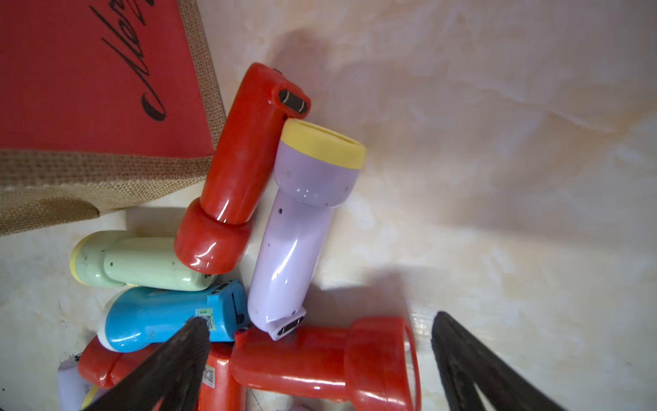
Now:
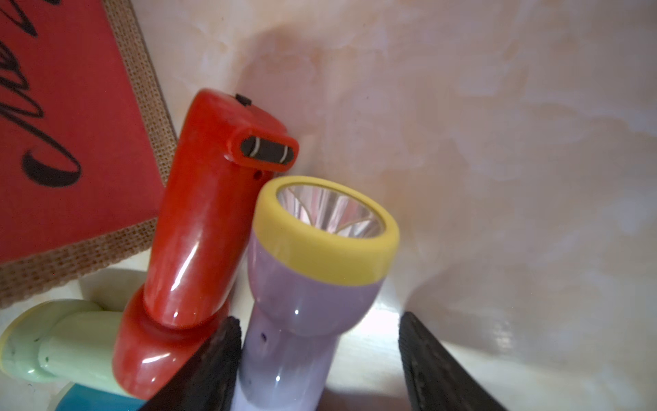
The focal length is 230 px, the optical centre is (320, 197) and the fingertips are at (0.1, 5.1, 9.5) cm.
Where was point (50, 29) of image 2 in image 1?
[151, 22]
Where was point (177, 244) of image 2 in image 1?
[233, 158]
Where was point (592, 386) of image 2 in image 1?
[488, 261]
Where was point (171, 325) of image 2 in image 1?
[221, 219]
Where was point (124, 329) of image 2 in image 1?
[188, 220]
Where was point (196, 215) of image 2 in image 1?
[246, 139]
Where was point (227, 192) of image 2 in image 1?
[267, 124]
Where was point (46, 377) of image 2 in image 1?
[107, 282]
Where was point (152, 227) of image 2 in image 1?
[202, 162]
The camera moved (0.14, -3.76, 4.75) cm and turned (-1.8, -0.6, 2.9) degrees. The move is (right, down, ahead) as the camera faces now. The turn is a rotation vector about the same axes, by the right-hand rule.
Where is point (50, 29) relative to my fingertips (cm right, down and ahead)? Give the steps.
Same point in image 1: (151, 22)
Lens distortion: small
Corrected for the turn = (151, 22) rotated by (1.8, 0.6, -2.9) degrees = (142, 21)
Disparity in x = 142 - 50 = 92 px
Pixels from centre = 142 - 320 = -178 px
Depth = (focal length * move right - pixels from centre * move ahead) / disparity = (230 * 0.14 - (-178) * 4.75) / 92 = (32.2 - (-845.5)) / 92 = 877.7 / 92 = 9.5 cm
Right of the camera: about -11.2 cm
Down from the camera: about -6.5 cm
Offset = (right, down, depth) - fingertips = (-11.2, -6.5, 9.5) - (0.1, 5.1, 9.5) = (-11.3, -11.6, 0.0) cm
Between the fingers? no
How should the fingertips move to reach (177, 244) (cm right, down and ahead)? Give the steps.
Same point in image 1: (233, 158)
Lens distortion: small, but non-square pixels can throw off triangulation
Estimated depth: about 8.5 cm
Right of the camera = (x - centre x) * depth / focal length = (177 - 320) * 8.5 / 230 = -5.3 cm
Down from the camera = (y - centre y) * depth / focal length = (244 - 197) * 8.5 / 230 = 1.7 cm
Offset = (right, down, depth) - fingertips = (-5.3, 1.7, 8.5) - (0.1, 5.1, 9.5) = (-5.4, -3.4, -1.0) cm
Between the fingers? no
